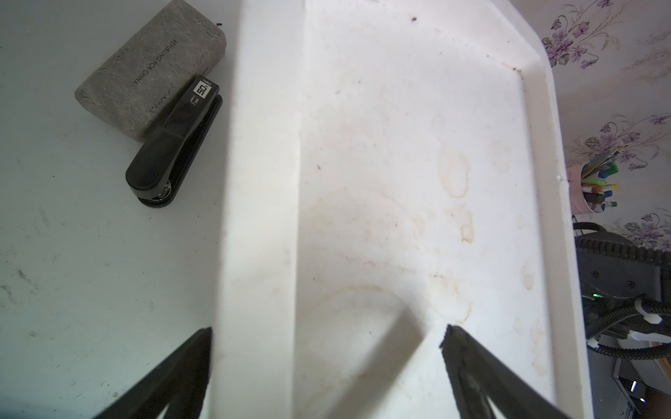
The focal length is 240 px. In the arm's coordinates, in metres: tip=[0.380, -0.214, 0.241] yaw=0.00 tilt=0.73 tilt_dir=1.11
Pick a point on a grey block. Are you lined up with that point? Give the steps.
Grey block: at (131, 92)
Spot straight below the gripper: (331, 339)
Gap right in the picture: about -0.150 m
Gap up in the picture: about 0.188 m
Picture right, in the arm's axes = (cos(yaw), sin(yaw)) = (cos(0.00), sin(0.00)) = (1.000, 0.000)
Picture up, in the arm's axes = (-sin(yaw), cos(yaw)) = (0.000, 1.000)
Move = gap right * picture right + gap up * picture up = -0.150 * (1.000, 0.000) + 0.188 * (0.000, 1.000) = (-0.150, 0.188) m
Goal = tip + move = (0.380, -0.214) + (-0.150, 0.188) = (0.230, -0.026) m
Length of the move = sqrt((-0.150)^2 + 0.188^2) = 0.241 m
Lined up (within 0.02 m)? 0.241 >= 0.02, so no
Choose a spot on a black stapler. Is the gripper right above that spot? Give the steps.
Black stapler: at (157, 170)
Spot straight below the gripper: (331, 339)
Gap right in the picture: about -0.113 m
Gap up in the picture: about 0.105 m
Picture right, in the arm's axes = (cos(yaw), sin(yaw)) = (cos(0.00), sin(0.00)) = (1.000, 0.000)
Picture up, in the arm's axes = (-sin(yaw), cos(yaw)) = (0.000, 1.000)
Move = gap right * picture right + gap up * picture up = -0.113 * (1.000, 0.000) + 0.105 * (0.000, 1.000) = (-0.113, 0.105) m
Goal = tip + move = (0.380, -0.214) + (-0.113, 0.105) = (0.267, -0.109) m
Length of the move = sqrt((-0.113)^2 + 0.105^2) = 0.154 m
Lined up (within 0.02 m)? 0.154 >= 0.02, so no
